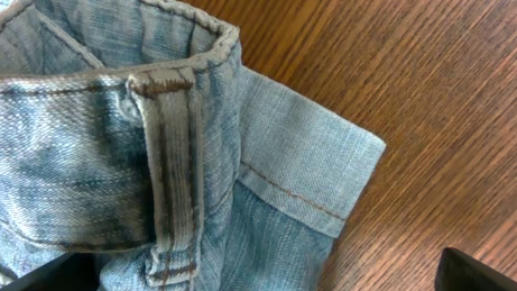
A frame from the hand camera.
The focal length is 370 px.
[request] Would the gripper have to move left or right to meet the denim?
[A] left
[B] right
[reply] [A] left
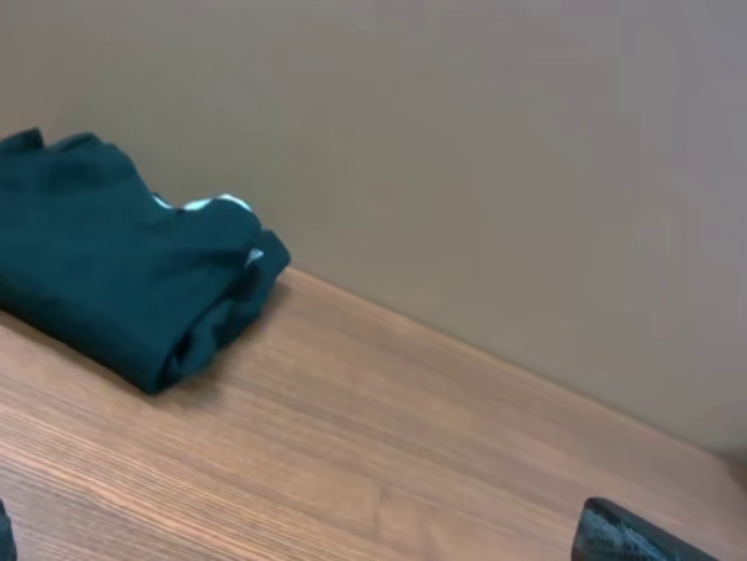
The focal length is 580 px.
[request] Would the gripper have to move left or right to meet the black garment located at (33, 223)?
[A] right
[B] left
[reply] [B] left
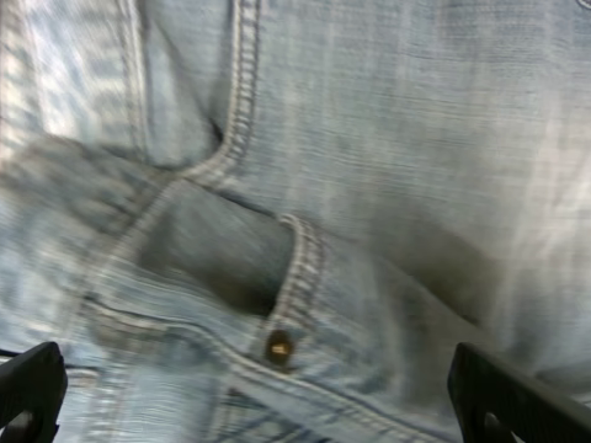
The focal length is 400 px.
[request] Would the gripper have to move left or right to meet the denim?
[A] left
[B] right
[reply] [B] right
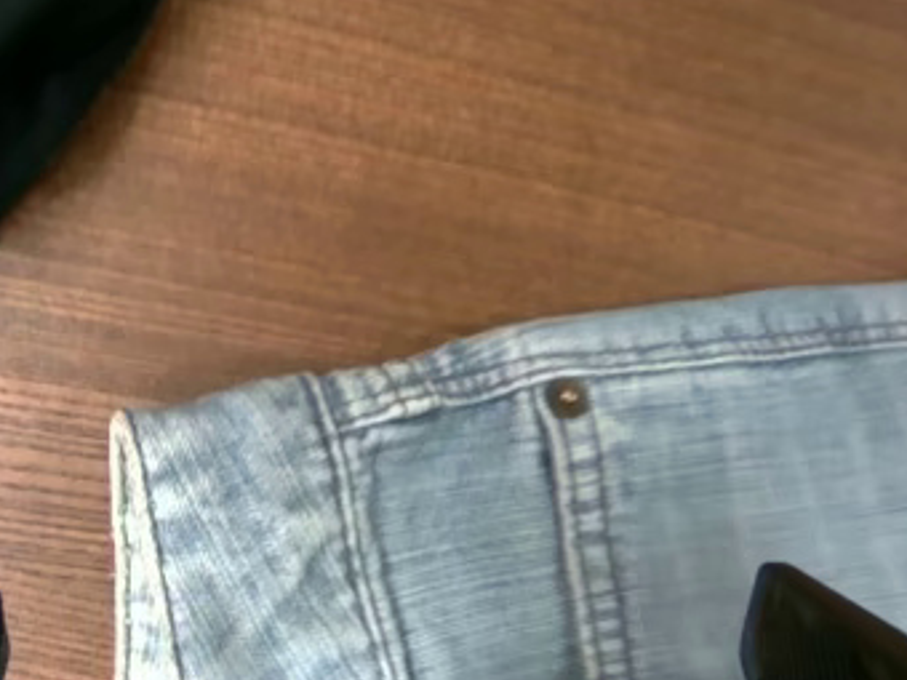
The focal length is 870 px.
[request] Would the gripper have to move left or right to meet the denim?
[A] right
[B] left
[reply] [A] right
